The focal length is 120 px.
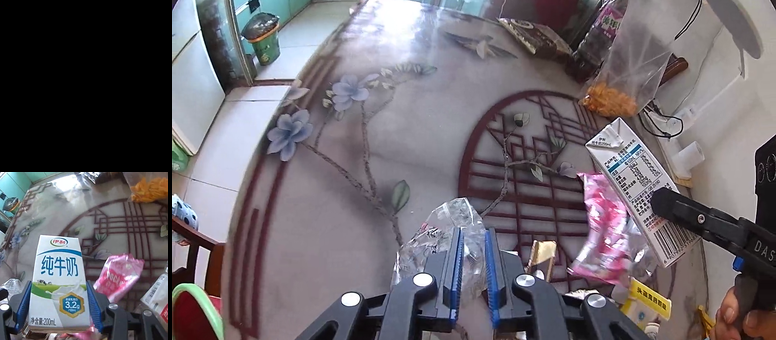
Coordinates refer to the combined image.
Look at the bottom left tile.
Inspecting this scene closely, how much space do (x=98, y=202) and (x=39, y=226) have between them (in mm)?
195

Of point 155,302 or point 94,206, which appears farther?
point 94,206

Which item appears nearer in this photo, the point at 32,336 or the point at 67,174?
the point at 32,336

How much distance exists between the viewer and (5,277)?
12.01 inches

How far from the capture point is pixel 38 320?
0.268 feet

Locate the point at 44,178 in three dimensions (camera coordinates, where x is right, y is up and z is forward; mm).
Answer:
(-805, 1736, 2205)

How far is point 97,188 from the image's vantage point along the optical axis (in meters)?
0.349

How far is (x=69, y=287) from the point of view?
0.106 meters

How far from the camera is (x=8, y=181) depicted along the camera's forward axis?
64.07 inches

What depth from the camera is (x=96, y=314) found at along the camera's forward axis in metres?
0.084

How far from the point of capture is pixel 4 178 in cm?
153.1

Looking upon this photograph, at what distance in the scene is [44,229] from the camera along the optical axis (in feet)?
1.108

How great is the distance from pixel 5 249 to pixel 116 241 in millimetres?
362

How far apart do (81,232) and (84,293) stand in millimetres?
206

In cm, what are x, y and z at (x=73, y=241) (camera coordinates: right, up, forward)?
(-1.2, 1.8, 14.7)

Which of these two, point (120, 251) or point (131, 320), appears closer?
point (131, 320)

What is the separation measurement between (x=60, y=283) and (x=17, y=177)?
8.800ft

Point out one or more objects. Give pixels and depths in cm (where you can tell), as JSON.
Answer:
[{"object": "white milk carton", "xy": [59, 280], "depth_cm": 10.8}, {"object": "red-and-white label", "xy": [167, 294]}, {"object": "worktop", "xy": [119, 223], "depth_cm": 27.0}]
